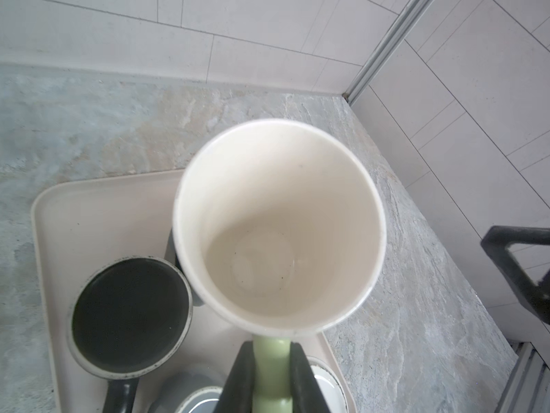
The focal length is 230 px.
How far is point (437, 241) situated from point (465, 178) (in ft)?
0.509

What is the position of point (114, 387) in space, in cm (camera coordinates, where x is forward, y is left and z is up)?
(14.4, 10.6, -11.1)

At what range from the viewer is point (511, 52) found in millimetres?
475

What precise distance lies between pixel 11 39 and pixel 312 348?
1.824ft

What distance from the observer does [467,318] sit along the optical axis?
464 millimetres

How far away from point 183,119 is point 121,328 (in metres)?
0.326

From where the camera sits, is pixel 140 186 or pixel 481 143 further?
pixel 481 143

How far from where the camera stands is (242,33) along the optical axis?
0.447m

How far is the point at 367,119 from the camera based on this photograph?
2.363 feet

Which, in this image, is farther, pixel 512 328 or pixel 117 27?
pixel 512 328

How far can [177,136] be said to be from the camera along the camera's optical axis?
36.9 cm

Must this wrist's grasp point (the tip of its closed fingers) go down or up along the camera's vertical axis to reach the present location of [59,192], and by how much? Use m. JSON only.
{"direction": "up", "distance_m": 0.069}

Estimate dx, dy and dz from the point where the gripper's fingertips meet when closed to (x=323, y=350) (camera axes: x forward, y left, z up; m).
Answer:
(0.208, -0.066, -0.125)

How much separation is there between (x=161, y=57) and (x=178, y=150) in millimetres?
183

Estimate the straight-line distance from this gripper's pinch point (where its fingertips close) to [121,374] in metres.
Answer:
0.116

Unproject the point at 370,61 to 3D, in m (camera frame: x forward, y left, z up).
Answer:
(0.652, -0.258, 0.370)

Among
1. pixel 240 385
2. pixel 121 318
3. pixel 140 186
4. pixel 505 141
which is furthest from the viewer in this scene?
pixel 505 141

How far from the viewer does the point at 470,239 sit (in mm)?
569

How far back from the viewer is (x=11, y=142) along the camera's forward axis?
0.863ft

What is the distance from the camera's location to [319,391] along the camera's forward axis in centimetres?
6.4

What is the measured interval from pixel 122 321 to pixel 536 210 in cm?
71.5

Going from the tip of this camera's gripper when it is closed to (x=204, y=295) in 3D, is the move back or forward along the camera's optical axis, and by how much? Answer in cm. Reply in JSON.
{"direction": "back", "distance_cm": 2.5}

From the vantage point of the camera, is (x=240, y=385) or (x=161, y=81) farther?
(x=161, y=81)

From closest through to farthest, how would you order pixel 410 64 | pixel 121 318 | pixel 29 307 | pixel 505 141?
pixel 121 318 → pixel 29 307 → pixel 505 141 → pixel 410 64

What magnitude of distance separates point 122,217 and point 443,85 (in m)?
0.708

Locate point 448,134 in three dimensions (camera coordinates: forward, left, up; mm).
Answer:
(573, -416, 162)

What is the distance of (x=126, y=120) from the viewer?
343 mm
